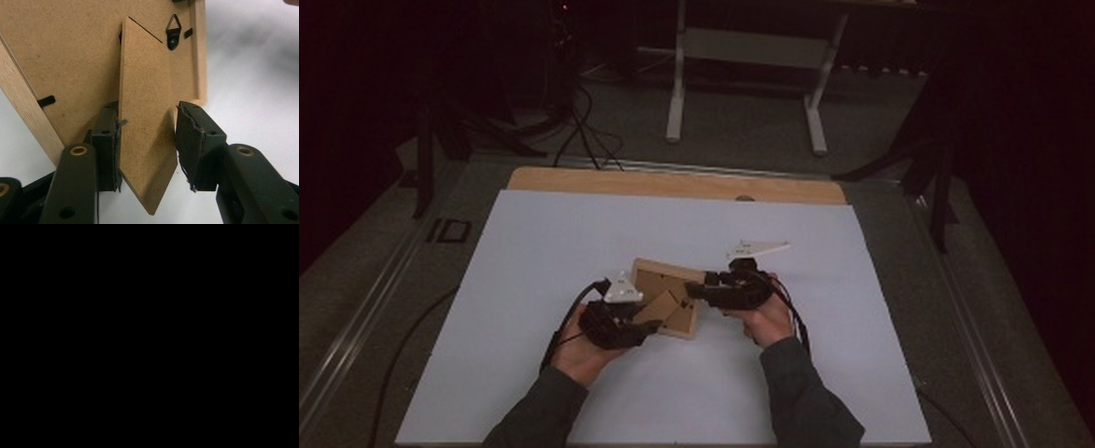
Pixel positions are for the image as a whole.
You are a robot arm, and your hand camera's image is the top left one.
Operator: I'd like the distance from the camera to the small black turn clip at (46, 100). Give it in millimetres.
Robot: Estimated at 102 mm.
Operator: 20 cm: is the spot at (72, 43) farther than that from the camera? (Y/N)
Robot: N.
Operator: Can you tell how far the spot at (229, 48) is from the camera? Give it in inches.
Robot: That's 9.0 in.
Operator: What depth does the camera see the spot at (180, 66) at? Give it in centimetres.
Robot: I'd estimate 16.6 cm.
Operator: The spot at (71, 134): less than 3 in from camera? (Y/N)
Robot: N.
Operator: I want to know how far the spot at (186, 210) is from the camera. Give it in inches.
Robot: It's 5.6 in away.
